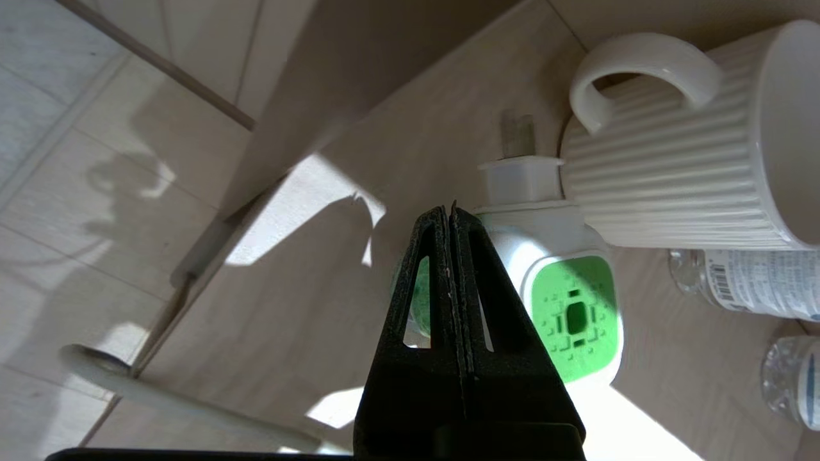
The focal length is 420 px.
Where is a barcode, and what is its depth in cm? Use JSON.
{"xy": [719, 269], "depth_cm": 24.5}
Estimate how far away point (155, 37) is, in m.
0.727
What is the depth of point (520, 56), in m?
0.221
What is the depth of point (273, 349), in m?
0.166
